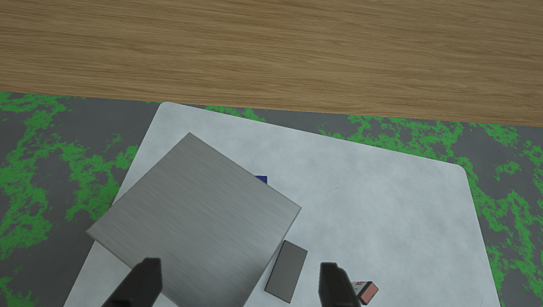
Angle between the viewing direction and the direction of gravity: 30°
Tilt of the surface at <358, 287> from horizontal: 90°
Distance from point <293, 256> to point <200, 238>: 195 mm
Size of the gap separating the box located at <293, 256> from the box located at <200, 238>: 20 mm
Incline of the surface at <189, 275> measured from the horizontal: 0°
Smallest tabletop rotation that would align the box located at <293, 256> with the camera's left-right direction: 66°
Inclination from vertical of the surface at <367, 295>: 90°
